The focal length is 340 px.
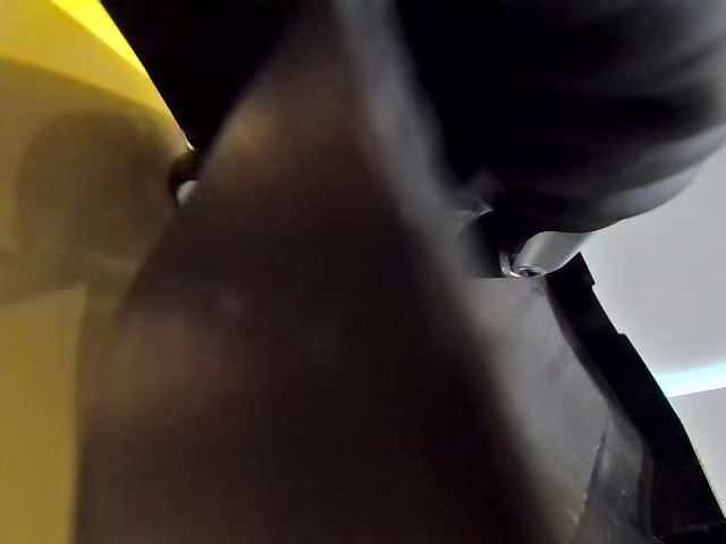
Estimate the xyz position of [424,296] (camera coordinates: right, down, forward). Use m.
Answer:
(0.011, 0.003, 0.071)

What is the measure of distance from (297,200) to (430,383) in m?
0.062

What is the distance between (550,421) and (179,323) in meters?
0.087

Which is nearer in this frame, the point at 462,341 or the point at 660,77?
the point at 660,77

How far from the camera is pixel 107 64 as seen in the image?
126 millimetres

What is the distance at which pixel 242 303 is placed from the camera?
7.2 centimetres

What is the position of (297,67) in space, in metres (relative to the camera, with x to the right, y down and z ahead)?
(-0.018, -0.054, 0.086)

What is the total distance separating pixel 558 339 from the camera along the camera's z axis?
102 mm

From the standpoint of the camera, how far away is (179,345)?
0.078m

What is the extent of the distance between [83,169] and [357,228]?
95 millimetres

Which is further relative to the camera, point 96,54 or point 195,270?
point 96,54

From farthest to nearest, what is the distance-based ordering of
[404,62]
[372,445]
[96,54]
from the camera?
[96,54] > [404,62] > [372,445]

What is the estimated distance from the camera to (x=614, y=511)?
74mm

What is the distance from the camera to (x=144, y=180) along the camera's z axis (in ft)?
0.415

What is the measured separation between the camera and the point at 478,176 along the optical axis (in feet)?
0.270

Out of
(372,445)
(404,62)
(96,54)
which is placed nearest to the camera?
(372,445)

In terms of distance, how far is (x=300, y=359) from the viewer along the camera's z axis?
57mm

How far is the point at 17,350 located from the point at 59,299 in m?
0.023

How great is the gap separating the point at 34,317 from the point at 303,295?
6.7 cm

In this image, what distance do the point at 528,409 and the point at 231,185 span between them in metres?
0.087

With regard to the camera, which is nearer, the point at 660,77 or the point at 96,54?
the point at 660,77

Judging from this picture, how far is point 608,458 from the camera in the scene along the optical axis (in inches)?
2.95

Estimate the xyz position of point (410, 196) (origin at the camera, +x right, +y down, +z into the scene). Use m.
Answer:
(0.011, -0.024, 0.092)
